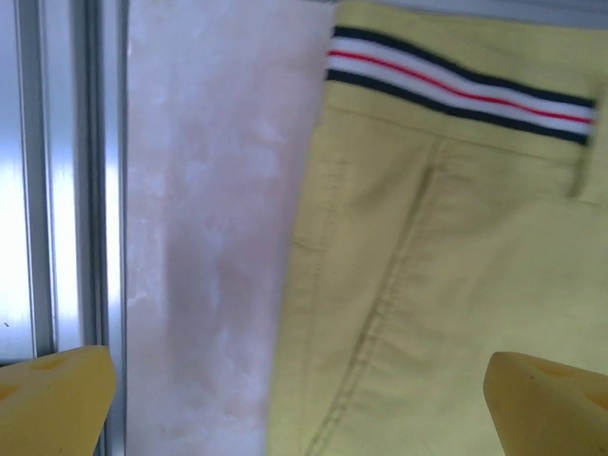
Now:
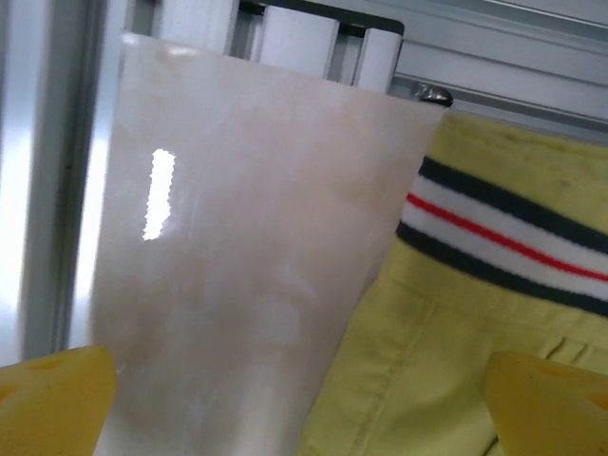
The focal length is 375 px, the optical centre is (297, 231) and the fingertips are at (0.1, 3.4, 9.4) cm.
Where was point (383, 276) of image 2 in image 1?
[324, 109]
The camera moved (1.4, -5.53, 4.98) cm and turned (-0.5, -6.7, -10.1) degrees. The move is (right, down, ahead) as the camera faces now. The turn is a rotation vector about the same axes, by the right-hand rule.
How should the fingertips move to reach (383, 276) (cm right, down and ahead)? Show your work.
In image 1: (324, 109)
Lens distortion: small
With the camera's turn undone = (324, 109) rotated by (0.5, 6.7, 10.1) degrees = (390, 114)
Parallax in y = 114 - 276 = -162 px
Pixels from centre = 114 - 231 = -117 px
Depth = (focal length * move down - pixels from centre * move ahead) / parallax = (375 * (-5.53) - (-117) * 4.98) / (-162) = (-2073.75 - (-582.66)) / (-162) = -1491.09 / (-162) = 9.2 cm
Right of the camera = (x - centre x) * depth / focal length = (383 - 297) * 9.2 / 375 = 2.1 cm
Down from the camera = (y - centre y) * depth / focal length = (276 - 231) * 9.2 / 375 = 1.1 cm
Offset = (right, down, depth) - fingertips = (2.1, 1.1, 9.2) - (0.1, 3.4, 9.4) = (2.0, -2.3, -0.2) cm
Would closing now pinch that exact spot? no
